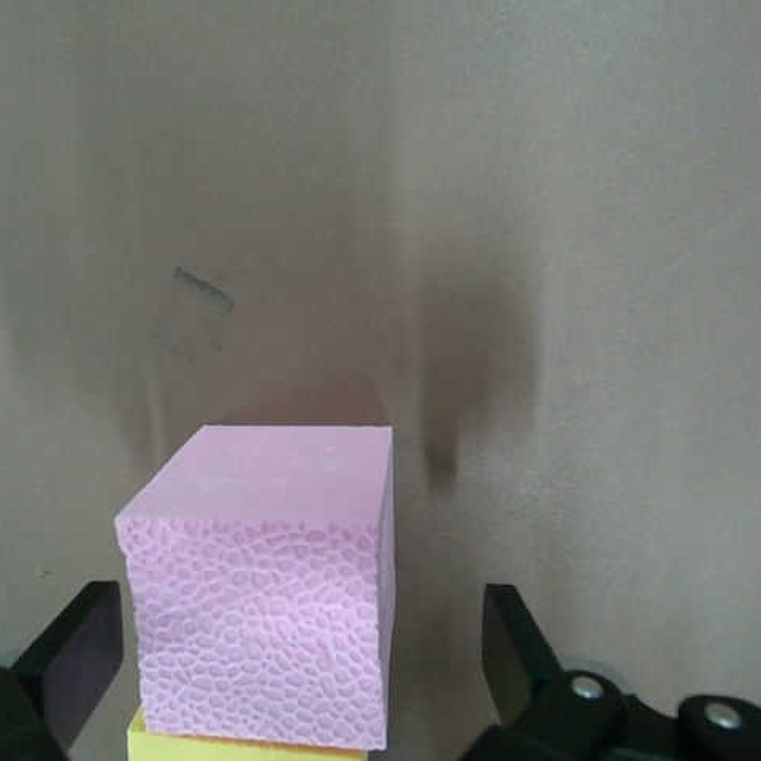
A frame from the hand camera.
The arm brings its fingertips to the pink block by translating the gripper 0.7 centimetres left, 3.2 centimetres up and 3.0 centimetres back.
